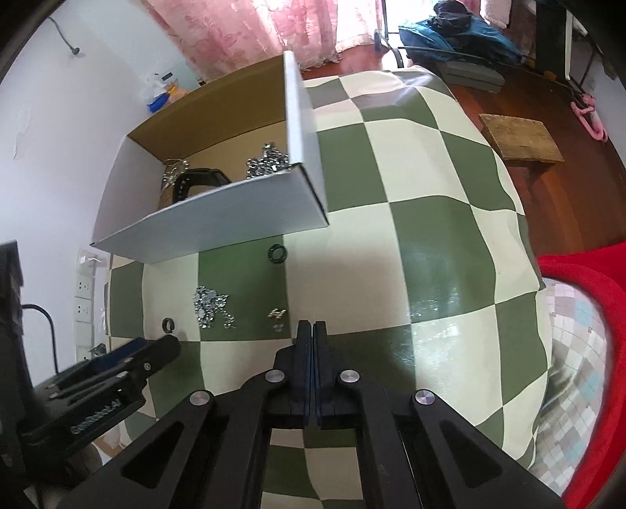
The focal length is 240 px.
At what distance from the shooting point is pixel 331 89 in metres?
0.243

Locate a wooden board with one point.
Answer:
(520,137)

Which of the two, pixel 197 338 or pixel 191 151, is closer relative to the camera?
pixel 197 338

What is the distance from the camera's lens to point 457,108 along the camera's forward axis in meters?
0.192

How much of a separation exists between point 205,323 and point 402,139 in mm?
210

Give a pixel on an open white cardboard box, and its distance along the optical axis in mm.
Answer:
[219, 231], 148 mm

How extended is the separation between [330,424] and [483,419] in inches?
5.25

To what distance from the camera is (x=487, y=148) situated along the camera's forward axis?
0.590ft

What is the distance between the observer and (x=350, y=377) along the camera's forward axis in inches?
3.04

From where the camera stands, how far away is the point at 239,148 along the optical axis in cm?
19.8

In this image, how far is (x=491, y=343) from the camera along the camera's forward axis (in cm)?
12.5

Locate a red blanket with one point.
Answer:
[579,282]

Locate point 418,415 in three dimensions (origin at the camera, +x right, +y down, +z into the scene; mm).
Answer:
(32, 45, 57)

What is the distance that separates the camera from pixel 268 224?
0.147 meters

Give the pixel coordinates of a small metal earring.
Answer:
(277, 315)

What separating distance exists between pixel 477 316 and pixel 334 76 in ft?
1.108

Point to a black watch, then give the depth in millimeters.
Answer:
(196,182), 196 millimeters

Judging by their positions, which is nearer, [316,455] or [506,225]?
[316,455]

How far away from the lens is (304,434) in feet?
0.436

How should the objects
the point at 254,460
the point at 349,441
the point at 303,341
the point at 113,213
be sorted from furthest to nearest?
the point at 113,213, the point at 349,441, the point at 303,341, the point at 254,460

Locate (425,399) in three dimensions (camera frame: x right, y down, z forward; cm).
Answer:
(3.7, 4.3, 6.3)

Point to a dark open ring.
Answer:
[168,325]

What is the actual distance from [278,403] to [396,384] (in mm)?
89
